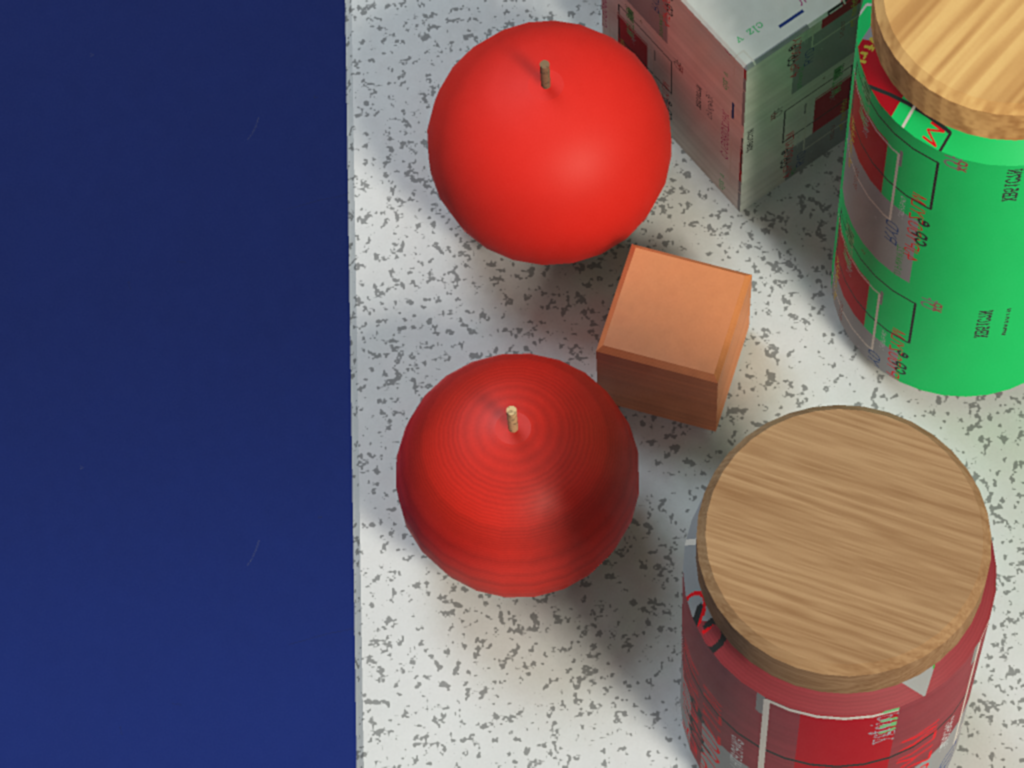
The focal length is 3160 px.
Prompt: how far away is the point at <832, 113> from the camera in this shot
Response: 853mm.

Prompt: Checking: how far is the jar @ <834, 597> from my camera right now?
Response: Close to 692mm.

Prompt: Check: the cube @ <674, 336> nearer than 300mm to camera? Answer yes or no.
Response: no

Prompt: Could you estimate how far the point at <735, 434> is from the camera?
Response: That's 836mm.

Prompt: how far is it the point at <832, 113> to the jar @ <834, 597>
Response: Best guess: 201mm.

